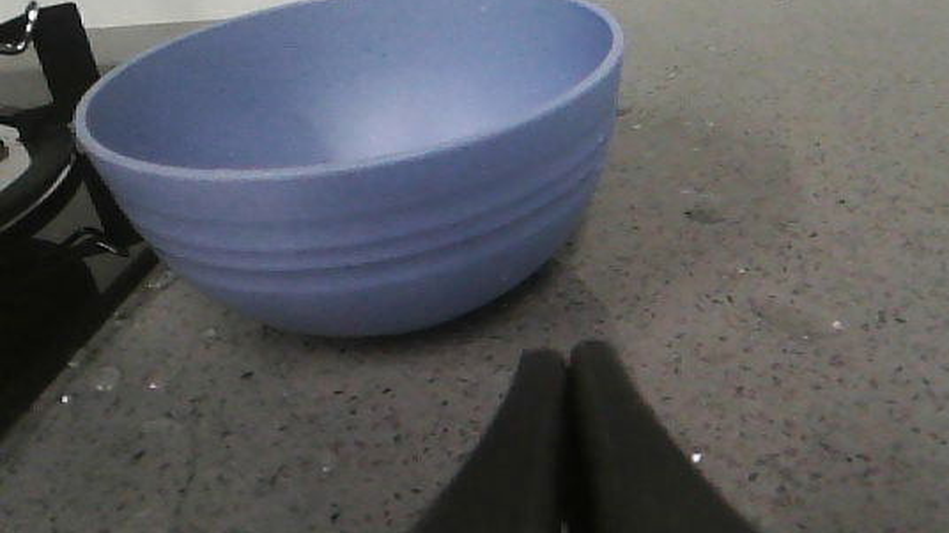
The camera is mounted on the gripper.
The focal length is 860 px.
1. How far is the fingertip position from the periwinkle bowl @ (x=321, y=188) in millimetres?
90mm in a straight line.
